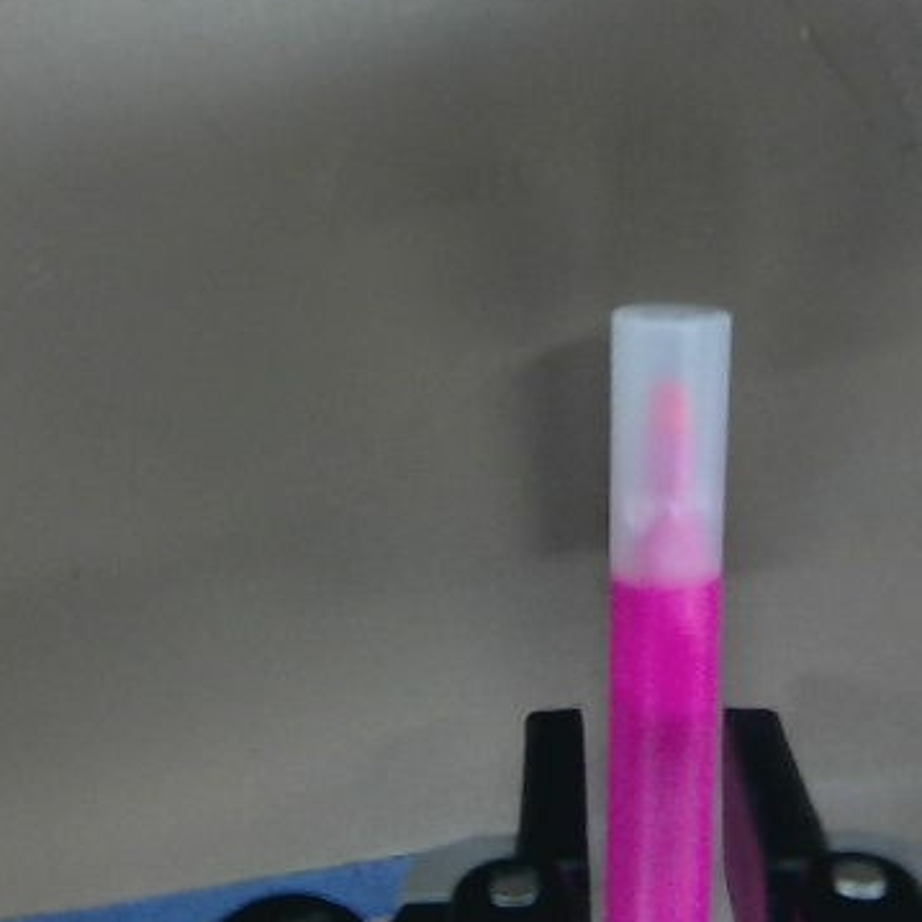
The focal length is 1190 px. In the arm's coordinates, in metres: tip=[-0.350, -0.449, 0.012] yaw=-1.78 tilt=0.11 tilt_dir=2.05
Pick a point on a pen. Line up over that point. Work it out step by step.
Pen: at (669, 609)
Where the gripper would land: (651, 765)
Error right in the image ≈ 0.002 m
Error up in the image ≈ 0.023 m
Image right, in the arm's axes = (cos(yaw), sin(yaw)) = (cos(-1.78), sin(-1.78)) = (-0.208, -0.978)
Image up, in the arm's axes = (-sin(yaw), cos(yaw)) = (0.978, -0.208)
Move = error right × image right + error up × image up = 0.002 × (-0.208, -0.978) + 0.023 × (0.978, -0.208) = (0.022, -0.007) m
New position = tip + move = (-0.350, -0.449) + (0.022, -0.007) = (-0.328, -0.456) m
Distance to move = √(0.022² + (-0.007)²) = 0.023 m
Lined up before the move (within 0.02 m)? 0.023 ≥ 0.02, so no
